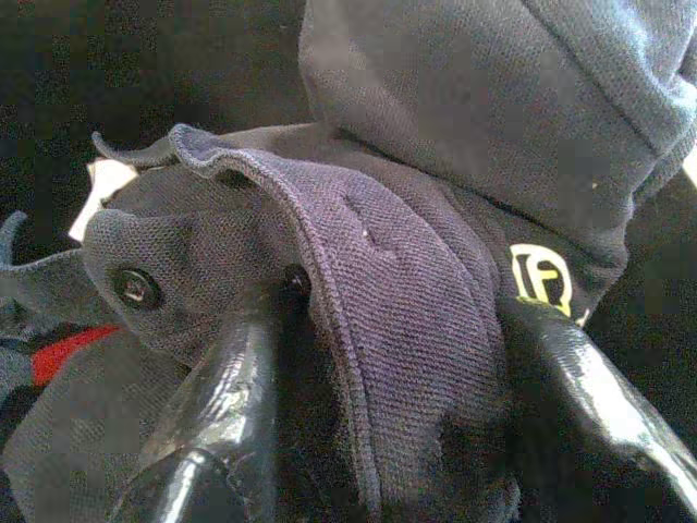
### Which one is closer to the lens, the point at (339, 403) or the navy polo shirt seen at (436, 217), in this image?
the point at (339, 403)

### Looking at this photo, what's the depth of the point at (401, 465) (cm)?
6.9 centimeters

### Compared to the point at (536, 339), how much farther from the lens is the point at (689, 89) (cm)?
2.1 centimeters

